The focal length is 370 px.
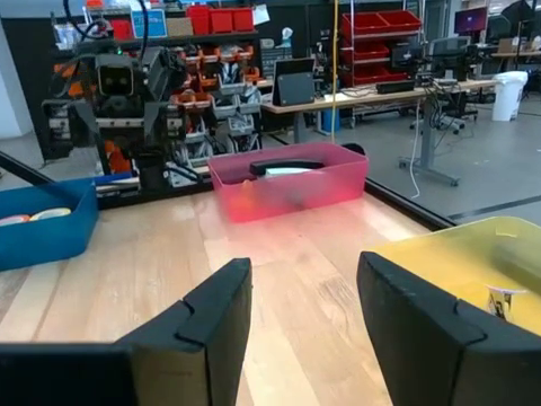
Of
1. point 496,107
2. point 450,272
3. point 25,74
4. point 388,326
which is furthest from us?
point 496,107

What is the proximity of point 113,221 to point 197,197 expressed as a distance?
158mm

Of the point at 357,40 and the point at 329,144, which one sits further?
the point at 357,40

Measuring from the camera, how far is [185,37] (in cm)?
203.3

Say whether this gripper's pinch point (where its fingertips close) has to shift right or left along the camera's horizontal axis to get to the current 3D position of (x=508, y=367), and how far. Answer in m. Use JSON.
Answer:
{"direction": "right", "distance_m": 0.021}

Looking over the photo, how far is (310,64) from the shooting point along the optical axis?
2238mm

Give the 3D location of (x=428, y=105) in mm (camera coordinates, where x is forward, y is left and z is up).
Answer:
(2787, -1211, 746)

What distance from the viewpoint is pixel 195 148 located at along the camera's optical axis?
7.553 ft

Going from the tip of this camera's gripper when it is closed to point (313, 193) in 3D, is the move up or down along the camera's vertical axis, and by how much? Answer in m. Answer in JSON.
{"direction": "up", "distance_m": 0.035}

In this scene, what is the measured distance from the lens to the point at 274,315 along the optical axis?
37.2 centimetres

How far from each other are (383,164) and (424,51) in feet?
3.40

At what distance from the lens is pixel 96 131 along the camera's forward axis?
44.7 centimetres

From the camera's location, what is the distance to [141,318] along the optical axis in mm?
384

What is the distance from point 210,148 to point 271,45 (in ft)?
8.78

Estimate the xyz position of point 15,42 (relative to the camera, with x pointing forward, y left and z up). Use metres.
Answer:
(3.614, 2.565, 1.612)

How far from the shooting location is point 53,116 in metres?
0.47

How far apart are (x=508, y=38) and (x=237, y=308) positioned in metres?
5.98

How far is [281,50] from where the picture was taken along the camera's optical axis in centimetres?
465.1

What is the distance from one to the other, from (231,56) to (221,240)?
184.3cm

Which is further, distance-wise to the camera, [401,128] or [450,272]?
[401,128]

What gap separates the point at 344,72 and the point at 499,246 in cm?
475.9

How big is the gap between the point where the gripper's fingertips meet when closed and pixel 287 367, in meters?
0.23

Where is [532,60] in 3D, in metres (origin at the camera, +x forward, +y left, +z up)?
(4.877, -3.526, 1.920)

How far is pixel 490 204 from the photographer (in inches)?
98.79

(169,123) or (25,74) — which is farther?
(25,74)

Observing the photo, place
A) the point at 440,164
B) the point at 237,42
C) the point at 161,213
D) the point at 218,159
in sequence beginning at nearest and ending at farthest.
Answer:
the point at 161,213 → the point at 218,159 → the point at 237,42 → the point at 440,164

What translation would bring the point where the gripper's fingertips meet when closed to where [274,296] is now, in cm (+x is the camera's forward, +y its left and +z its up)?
(29.1, 0.6, -8.3)
